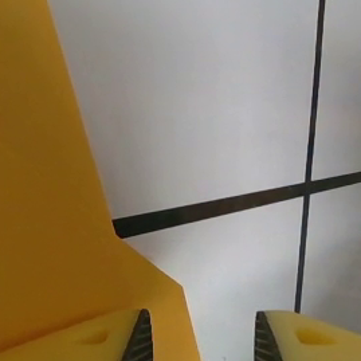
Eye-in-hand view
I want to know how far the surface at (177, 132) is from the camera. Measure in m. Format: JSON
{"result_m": 0.108}

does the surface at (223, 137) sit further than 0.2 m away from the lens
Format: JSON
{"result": false}

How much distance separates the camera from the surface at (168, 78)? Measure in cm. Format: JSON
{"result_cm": 10.3}

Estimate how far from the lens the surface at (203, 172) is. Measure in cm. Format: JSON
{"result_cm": 11.6}

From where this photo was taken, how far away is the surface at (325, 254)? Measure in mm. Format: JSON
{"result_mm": 173}

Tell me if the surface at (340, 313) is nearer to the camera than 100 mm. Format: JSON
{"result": false}

